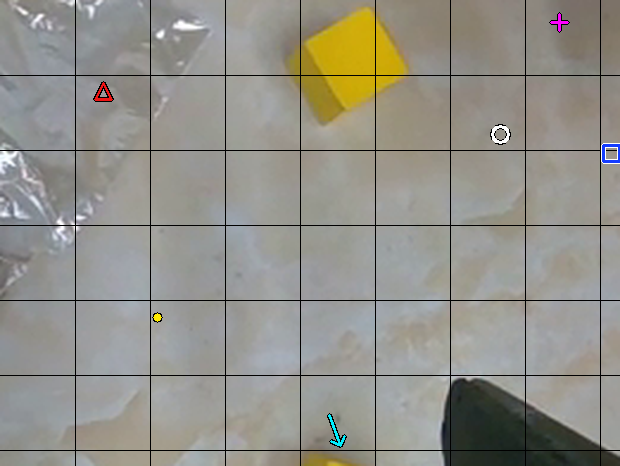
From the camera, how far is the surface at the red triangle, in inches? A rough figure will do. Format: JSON {"estimate_in": 13}
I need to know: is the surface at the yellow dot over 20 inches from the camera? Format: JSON {"estimate": false}
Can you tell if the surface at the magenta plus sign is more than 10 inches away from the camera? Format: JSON {"estimate": true}
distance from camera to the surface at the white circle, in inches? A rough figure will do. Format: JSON {"estimate_in": 14}
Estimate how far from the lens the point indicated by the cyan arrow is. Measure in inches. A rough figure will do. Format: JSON {"estimate_in": 13}
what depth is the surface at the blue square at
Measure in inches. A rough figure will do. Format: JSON {"estimate_in": 15}
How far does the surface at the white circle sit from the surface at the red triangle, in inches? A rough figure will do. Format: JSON {"estimate_in": 5}
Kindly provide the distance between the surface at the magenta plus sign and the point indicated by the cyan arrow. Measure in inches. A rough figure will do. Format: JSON {"estimate_in": 6}
